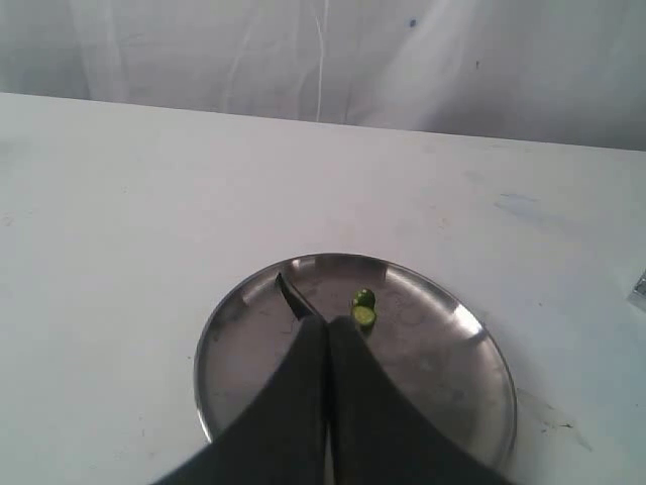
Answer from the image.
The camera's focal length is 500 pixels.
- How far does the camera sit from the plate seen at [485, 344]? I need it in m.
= 0.445
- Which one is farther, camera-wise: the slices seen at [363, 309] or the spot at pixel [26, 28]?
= spot at pixel [26, 28]
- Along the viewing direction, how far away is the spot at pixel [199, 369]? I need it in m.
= 0.391
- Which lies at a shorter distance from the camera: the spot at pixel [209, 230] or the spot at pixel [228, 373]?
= spot at pixel [228, 373]
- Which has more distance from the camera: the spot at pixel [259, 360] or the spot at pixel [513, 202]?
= spot at pixel [513, 202]
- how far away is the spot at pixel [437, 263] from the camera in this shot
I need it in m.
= 0.547
